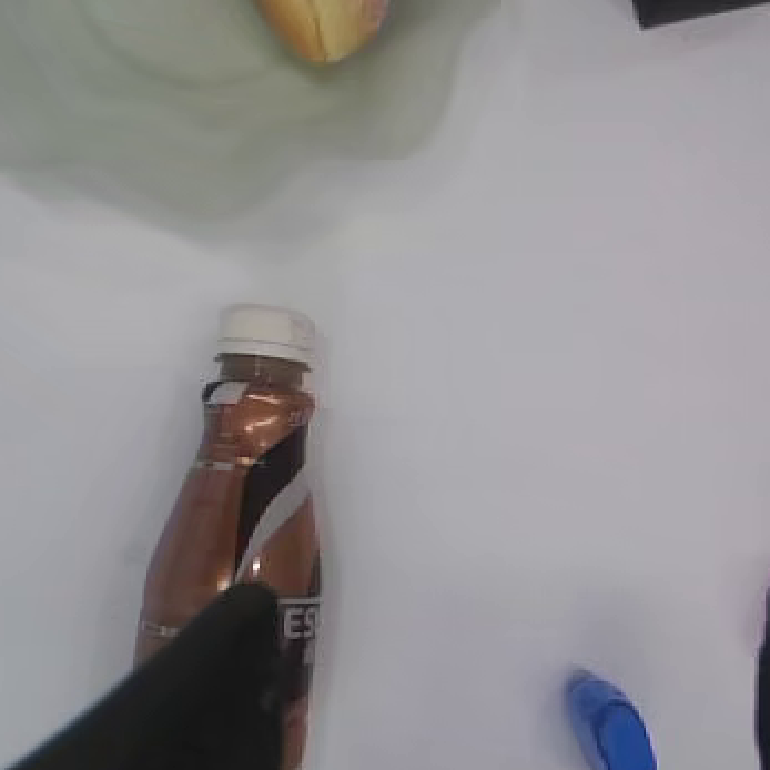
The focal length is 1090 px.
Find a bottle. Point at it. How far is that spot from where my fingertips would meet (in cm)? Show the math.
Where the fingertips would meet: pixel (523, 660), depth ~ 12.0 cm
Bottle: pixel (242, 518), depth ~ 34.9 cm
Forward = object depth - fingertip depth = 34.9 - 12.0 = 22.9 cm
Right of the fingertips ~ -8.5 cm
Down from the fingertips ~ 1.5 cm
Straight-line distance = sqrt(forward**2 + right**2 + down**2) = sqrt(22.9**2 + (-8.5)**2 + 1.5**2) = 24.5 cm
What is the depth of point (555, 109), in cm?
44.2
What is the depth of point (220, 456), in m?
0.36
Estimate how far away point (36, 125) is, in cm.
39.5
